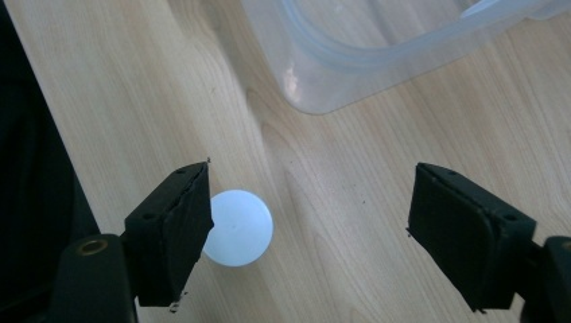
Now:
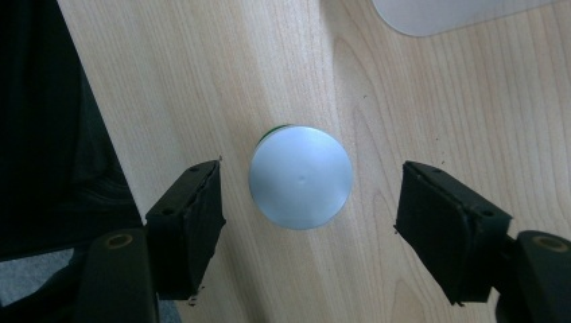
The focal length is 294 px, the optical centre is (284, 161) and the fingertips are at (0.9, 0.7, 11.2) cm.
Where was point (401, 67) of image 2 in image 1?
[315, 137]
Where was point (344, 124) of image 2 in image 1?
[279, 184]
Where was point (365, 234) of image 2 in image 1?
[313, 271]
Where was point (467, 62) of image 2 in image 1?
[363, 125]
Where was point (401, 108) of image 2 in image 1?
[321, 166]
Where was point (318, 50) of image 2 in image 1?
[250, 133]
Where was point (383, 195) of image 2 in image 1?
[321, 236]
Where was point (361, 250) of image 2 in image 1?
[312, 286]
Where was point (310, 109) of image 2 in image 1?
[250, 177]
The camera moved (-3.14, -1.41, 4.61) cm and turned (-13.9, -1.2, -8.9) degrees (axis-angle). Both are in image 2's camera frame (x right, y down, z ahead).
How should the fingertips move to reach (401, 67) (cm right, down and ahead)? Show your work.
In image 1: (315, 137)
Lens distortion: small
Without the rotation = (315, 137) rotated by (13.9, 1.2, 8.9) degrees = (332, 68)
Shift in x = 332 − 401 = -69 px
Pixels from centre = 332 − 284 = 48 px
Depth = (focal length × move right − pixels from centre × move ahead) / shift = (294 × (-3.14) − 48 × 4.61) / (-69) = (-923.16 − 221.28) / (-69) = -1144.44 / (-69) = 16.6 cm
Right of the camera = (x − centre x) × depth / focal length = (401 − 284) × 16.6 / 294 = 6.6 cm
Down from the camera = (y − centre y) × depth / focal length = (67 − 161) × 16.6 / 294 = -5.3 cm
From the fingertips = (right, down, depth) − fingertips = (6.6, -5.3, 16.6) − (0.9, 0.7, 11.2) = (5.7, -6.0, 5.4) cm
Between the fingers? no
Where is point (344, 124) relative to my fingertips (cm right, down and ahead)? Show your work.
In image 1: (279, 184)
Lens distortion: small
Without the rotation = (279, 184) rotated by (13.9, 1.2, 8.9) degrees = (287, 112)
Shift in x = 287 − 344 = -57 px
Pixels from centre = 287 − 284 = 3 px
Depth = (focal length × move right − pixels from centre × move ahead) / shift = (294 × (-3.14) − 3 × 4.61) / (-57) = (-923.16 − 13.83) / (-57) = -936.99 / (-57) = 16.4 cm
Right of the camera = (x − centre x) × depth / focal length = (344 − 284) × 16.4 / 294 = 3.3 cm
Down from the camera = (y − centre y) × depth / focal length = (124 − 161) × 16.4 / 294 = -2.1 cm
From the fingertips = (right, down, depth) − fingertips = (3.3, -2.1, 16.4) − (0.9, 0.7, 11.2) = (2.4, -2.8, 5.2) cm
Between the fingers? no
